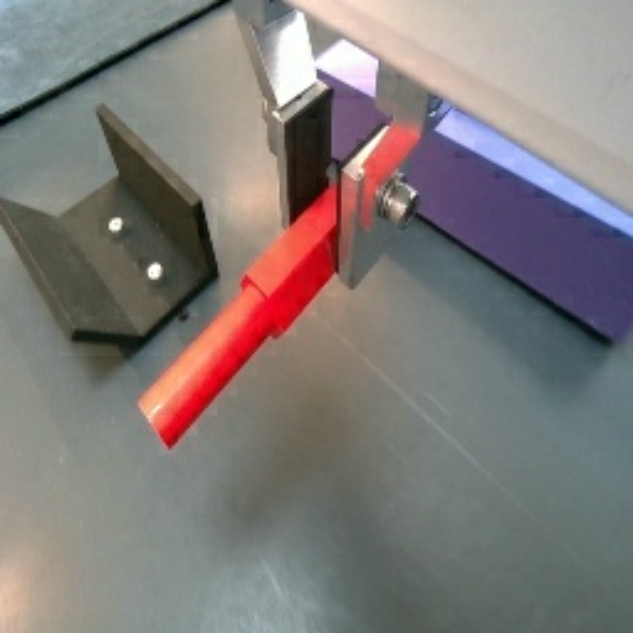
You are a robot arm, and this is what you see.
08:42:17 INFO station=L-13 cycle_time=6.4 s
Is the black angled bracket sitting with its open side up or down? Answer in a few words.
Open side up
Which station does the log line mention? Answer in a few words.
Station L-13
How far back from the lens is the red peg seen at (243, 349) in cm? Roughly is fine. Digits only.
13
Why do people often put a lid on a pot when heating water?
A lid keeps the heat in, so the water boils sooner.
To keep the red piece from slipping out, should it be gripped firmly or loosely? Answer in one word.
Firmly
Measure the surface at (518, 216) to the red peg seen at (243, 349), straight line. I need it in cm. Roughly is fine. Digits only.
17
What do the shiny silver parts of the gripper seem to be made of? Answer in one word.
Metal
